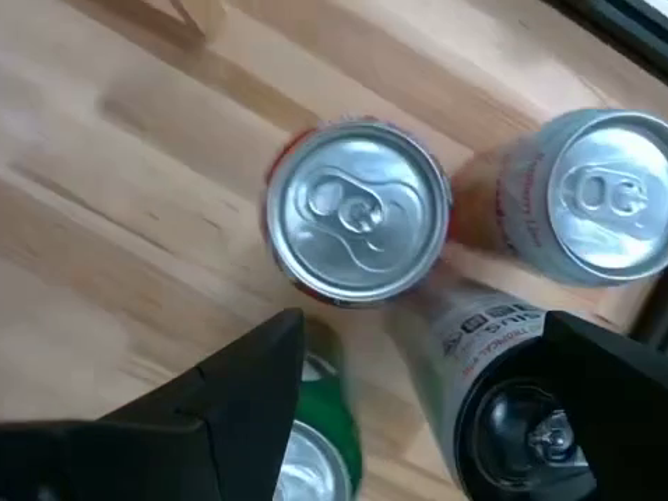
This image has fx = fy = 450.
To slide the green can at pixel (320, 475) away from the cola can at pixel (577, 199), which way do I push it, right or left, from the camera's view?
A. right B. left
B. left
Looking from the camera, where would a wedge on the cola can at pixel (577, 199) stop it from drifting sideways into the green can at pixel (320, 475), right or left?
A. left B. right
A. left
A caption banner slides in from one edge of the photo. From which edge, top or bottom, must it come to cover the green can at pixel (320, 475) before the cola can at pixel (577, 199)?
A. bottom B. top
A. bottom
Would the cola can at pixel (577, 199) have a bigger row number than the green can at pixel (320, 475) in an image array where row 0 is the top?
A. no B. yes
A. no
